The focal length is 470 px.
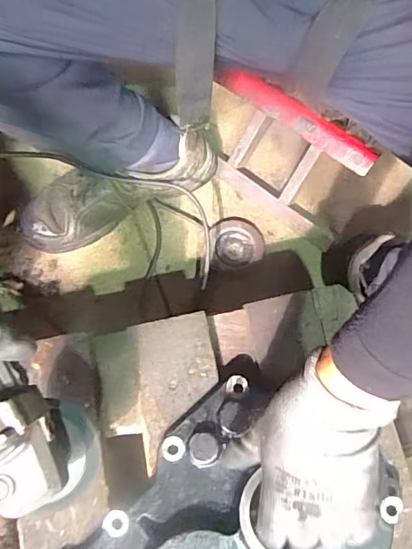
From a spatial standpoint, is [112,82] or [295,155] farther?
[295,155]

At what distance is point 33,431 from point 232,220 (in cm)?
42.3

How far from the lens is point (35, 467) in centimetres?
35.1

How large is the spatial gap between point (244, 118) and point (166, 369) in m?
0.42

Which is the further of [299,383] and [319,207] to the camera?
[319,207]

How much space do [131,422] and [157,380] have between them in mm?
52

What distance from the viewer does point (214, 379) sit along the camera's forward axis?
0.49m

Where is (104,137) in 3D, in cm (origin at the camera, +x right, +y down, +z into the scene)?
(-11.4, -15.8, 55.0)

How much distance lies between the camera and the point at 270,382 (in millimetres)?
485

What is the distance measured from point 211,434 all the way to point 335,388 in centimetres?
18.4

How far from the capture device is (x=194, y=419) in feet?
1.55

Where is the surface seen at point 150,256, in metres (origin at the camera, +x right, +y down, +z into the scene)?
(-0.077, -0.027, 0.695)

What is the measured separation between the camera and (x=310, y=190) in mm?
717

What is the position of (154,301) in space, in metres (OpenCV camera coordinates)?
(-0.070, 0.039, 0.667)

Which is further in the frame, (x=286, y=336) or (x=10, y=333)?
(x=286, y=336)

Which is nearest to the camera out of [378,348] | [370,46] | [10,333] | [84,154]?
[378,348]

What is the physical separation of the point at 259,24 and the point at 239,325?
30.6cm

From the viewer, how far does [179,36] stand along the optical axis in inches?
14.32

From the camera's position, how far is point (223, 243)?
688mm

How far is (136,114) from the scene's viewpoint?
56.6cm

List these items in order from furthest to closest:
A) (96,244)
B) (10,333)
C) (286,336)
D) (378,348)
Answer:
(96,244), (286,336), (10,333), (378,348)

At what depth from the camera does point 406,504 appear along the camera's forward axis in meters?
0.45

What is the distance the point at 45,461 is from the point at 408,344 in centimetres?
26.9
